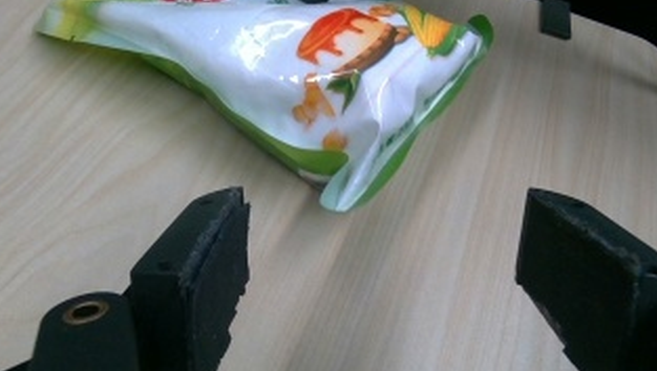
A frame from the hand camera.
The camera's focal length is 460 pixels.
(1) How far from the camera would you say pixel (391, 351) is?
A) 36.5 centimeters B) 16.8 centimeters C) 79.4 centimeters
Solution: B) 16.8 centimeters
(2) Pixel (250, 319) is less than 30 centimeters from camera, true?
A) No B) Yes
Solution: B) Yes
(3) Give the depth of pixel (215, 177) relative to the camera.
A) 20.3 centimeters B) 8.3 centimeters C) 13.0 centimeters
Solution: A) 20.3 centimeters
